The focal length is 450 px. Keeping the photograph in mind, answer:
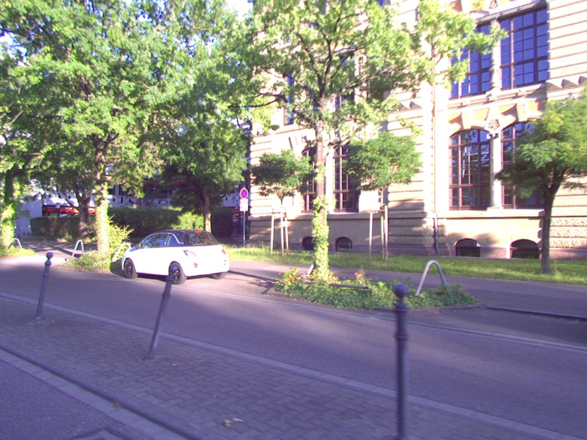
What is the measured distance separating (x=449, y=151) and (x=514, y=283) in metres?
10.2

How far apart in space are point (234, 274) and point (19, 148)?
1117 centimetres

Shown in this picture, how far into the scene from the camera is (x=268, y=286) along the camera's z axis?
39.1 feet

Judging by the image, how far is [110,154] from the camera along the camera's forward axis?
840 inches

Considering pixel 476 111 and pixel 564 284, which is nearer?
pixel 564 284

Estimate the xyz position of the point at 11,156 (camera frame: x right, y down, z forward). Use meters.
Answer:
(-11.42, -2.52, 17.93)

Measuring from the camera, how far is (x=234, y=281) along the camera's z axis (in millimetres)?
13049

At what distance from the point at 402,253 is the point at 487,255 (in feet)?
11.4

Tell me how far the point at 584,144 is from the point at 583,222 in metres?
6.47

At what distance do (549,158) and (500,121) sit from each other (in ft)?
25.8

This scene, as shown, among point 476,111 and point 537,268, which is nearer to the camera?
point 537,268

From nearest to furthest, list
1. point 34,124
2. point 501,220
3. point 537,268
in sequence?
point 537,268 → point 34,124 → point 501,220

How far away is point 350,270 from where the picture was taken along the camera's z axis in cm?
1553

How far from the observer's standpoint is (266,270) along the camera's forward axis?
617 inches

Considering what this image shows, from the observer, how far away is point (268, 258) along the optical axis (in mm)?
19492

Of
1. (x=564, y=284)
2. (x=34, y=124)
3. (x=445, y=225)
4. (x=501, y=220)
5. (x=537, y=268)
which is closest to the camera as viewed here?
(x=564, y=284)

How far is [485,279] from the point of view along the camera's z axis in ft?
42.0

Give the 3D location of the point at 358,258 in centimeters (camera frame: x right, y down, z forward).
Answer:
(254, 148, 1784)

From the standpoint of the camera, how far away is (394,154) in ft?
51.2

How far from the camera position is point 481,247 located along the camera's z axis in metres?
19.8

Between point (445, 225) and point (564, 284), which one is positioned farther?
point (445, 225)

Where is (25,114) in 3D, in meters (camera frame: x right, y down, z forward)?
(-9.68, -3.71, 15.98)

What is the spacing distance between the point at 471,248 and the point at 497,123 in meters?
5.29
